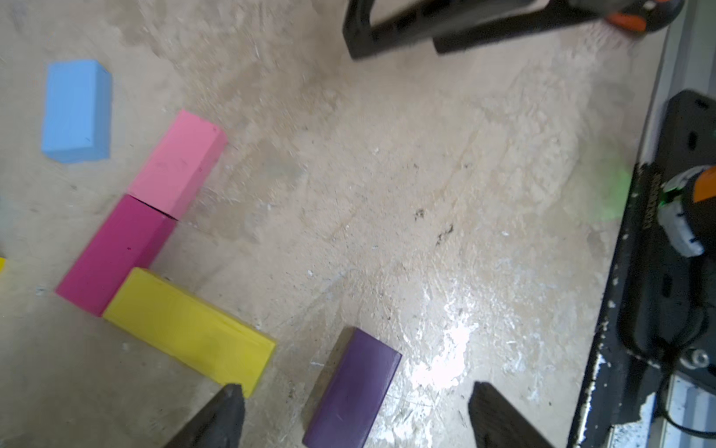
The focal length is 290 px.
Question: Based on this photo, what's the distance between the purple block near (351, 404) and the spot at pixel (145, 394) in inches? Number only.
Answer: 4.5

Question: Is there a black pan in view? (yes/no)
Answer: no

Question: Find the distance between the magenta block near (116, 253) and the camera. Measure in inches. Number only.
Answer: 6.5

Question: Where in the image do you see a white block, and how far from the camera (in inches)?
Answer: no white block visible

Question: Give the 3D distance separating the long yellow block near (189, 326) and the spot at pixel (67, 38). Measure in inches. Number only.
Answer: 8.7

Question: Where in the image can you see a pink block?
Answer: (178, 163)

